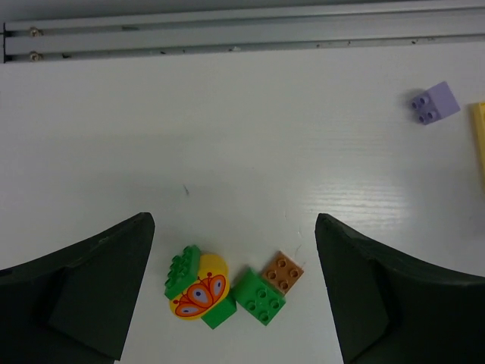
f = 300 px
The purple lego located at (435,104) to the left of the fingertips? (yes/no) No
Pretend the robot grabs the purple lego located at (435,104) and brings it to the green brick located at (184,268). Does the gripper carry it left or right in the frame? left
